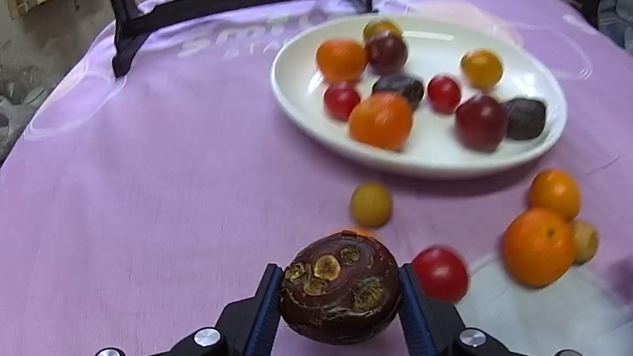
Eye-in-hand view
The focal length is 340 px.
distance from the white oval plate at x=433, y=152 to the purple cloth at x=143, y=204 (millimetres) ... 213
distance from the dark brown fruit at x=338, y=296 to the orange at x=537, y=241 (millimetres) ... 119
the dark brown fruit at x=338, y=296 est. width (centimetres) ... 4
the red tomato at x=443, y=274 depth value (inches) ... 6
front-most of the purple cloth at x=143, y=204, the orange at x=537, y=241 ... orange
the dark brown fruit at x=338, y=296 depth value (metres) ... 0.10
